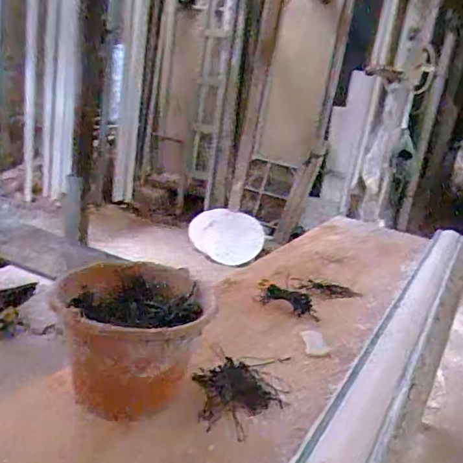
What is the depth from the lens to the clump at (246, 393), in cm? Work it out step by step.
Opposite edges: (203, 392), (287, 392)
Actual span across the view ≈ 16.3 cm
Span in the image = 287 - 203 = 84 px
Focal length ≈ 490 px
Distance from the camera = focal length * actual span / span in the image = 490 * 16.3 / 84 = 95.1 cm
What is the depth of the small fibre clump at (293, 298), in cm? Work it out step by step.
Opposite edges: (267, 286), (313, 310)
Actual span across the view ≈ 14.2 cm
Span in the image = sqrt((313 - 267)^2 + (310 - 286)^2) = 52 px
Distance from the camera = focal length * actual span / span in the image = 490 * 14.2 / 52 = 133.8 cm
